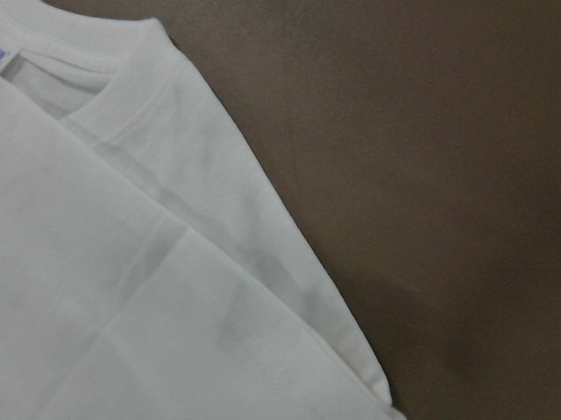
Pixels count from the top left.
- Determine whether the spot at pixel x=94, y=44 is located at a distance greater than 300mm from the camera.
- No
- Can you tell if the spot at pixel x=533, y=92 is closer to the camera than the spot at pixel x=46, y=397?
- Yes
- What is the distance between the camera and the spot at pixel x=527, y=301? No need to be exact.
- 153mm
